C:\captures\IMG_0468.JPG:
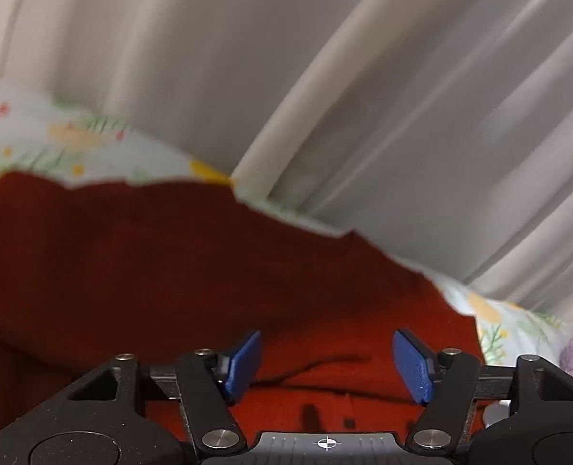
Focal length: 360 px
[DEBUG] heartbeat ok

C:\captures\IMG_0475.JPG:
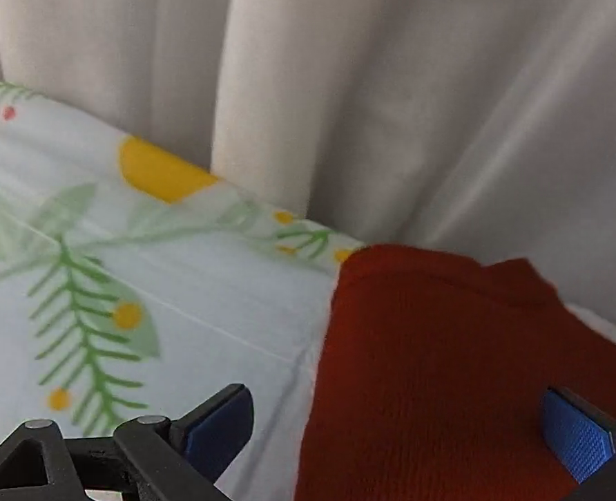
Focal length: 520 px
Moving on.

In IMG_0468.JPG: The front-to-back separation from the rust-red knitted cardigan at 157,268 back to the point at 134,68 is one hundred one millimetres.
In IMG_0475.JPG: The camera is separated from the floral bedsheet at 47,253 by two hundred thirty-two millimetres.
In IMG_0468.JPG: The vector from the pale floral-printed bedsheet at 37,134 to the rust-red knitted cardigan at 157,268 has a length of two hundred twelve millimetres.
